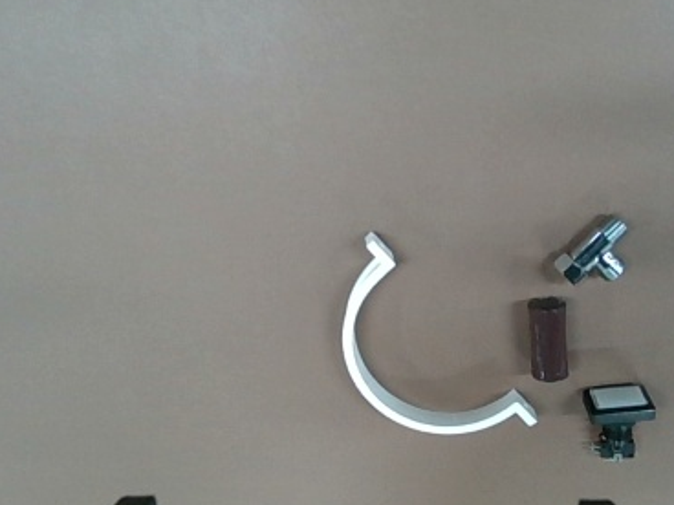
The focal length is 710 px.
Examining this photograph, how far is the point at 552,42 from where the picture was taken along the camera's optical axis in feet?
1.611

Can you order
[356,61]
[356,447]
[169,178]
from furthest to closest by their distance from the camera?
[356,447]
[169,178]
[356,61]

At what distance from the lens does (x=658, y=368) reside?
1.803ft

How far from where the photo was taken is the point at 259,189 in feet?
1.781

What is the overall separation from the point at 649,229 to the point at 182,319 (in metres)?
0.371

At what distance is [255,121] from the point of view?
0.529 m

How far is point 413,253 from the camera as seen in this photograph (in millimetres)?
544

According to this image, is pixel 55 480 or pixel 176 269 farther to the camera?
pixel 55 480

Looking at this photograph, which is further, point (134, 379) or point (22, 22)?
point (134, 379)

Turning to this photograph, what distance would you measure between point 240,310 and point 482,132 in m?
0.233

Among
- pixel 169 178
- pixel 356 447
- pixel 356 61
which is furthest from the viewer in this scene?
pixel 356 447

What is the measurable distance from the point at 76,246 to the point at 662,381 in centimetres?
47.8

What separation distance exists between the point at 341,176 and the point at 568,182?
6.67 inches

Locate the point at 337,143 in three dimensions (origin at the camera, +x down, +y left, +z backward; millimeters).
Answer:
(-80, -2, -527)

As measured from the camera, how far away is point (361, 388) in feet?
1.830

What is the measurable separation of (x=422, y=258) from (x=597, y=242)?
133mm

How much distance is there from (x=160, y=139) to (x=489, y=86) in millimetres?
244

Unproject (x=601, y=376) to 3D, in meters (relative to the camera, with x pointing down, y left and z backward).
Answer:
(0.101, -0.215, -0.557)

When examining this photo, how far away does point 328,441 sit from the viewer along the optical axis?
596mm

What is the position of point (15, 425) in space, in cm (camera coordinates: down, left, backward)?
(14.6, 26.8, -62.1)

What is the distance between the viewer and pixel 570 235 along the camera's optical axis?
0.527 meters

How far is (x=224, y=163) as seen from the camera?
1.772 feet
